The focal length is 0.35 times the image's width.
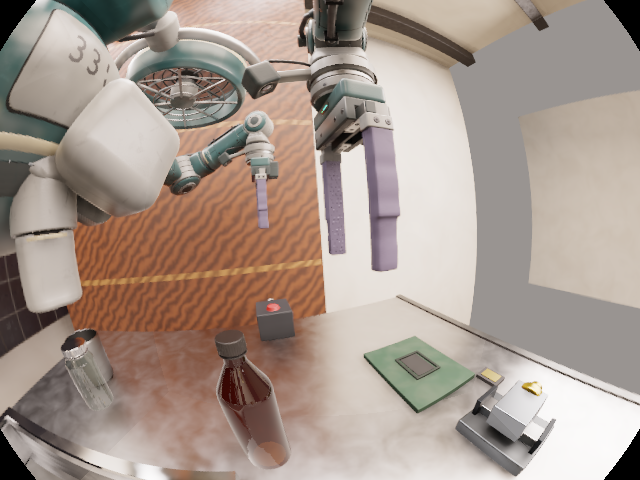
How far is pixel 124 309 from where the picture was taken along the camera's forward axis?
0.572m

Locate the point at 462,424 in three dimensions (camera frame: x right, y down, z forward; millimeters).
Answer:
(190, 246, 182)

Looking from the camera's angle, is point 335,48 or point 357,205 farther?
point 357,205

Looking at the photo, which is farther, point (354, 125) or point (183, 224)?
point (183, 224)

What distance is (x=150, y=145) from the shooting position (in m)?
0.102

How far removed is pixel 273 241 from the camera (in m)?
0.725

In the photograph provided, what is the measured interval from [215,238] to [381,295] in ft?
3.897

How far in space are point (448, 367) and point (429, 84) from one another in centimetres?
217.7

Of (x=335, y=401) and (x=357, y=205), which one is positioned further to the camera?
(x=357, y=205)

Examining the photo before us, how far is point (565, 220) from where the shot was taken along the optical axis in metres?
1.848

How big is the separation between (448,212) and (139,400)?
2043 millimetres

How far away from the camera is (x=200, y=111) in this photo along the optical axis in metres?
0.337

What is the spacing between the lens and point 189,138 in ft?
2.003

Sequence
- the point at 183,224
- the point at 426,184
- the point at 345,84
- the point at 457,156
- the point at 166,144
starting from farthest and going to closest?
1. the point at 457,156
2. the point at 426,184
3. the point at 183,224
4. the point at 345,84
5. the point at 166,144

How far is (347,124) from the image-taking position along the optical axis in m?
0.154

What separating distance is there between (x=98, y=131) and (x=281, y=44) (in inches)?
37.59

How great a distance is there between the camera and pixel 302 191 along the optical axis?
29.15 inches

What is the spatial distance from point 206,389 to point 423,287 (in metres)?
1.648

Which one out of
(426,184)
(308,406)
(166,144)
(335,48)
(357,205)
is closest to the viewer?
(166,144)

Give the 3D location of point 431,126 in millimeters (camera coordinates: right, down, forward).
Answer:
(927, -943, 1537)

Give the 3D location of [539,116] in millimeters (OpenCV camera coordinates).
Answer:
(3440, -1935, 1887)

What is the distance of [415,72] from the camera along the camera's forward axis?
147.1 cm

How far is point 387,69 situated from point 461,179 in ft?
3.736
